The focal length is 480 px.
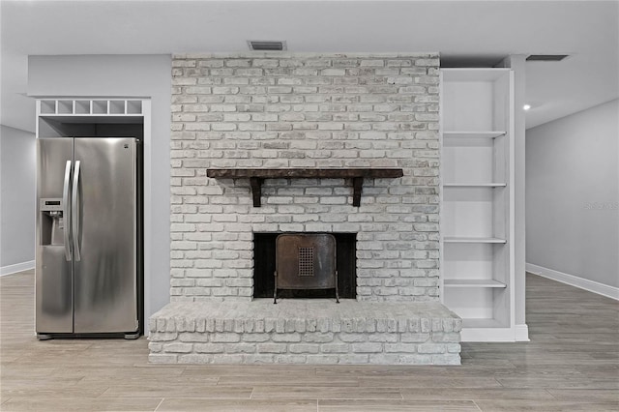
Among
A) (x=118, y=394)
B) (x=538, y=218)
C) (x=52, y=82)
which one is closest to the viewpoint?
(x=118, y=394)

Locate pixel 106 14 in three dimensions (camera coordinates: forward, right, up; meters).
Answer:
(3.21, -1.35, 1.27)

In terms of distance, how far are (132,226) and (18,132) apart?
5.34 metres

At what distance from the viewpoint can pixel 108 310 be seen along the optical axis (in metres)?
3.95

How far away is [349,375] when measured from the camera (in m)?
3.17

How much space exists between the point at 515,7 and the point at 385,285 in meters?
2.25

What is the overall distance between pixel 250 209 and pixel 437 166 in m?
1.59

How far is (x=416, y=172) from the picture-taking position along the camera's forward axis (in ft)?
13.1

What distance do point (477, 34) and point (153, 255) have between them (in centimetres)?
310

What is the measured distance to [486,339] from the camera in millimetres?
3980

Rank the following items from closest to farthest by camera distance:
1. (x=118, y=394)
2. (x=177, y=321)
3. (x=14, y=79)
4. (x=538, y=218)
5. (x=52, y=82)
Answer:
(x=118, y=394), (x=177, y=321), (x=52, y=82), (x=14, y=79), (x=538, y=218)

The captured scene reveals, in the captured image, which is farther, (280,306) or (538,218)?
(538,218)

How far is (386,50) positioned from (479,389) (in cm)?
262

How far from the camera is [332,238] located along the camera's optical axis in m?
4.03

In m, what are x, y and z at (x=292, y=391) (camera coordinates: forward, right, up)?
(2.91, -0.10, -1.12)

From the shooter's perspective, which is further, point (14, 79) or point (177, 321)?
point (14, 79)

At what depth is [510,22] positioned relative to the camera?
11.0ft

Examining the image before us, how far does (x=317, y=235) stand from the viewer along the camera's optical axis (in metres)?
4.04

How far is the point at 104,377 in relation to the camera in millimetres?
3135

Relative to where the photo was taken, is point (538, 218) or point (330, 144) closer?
point (330, 144)

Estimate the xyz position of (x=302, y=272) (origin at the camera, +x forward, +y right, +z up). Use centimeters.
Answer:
(401, -6, -55)

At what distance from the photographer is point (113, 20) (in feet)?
10.8

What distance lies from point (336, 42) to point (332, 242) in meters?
1.60
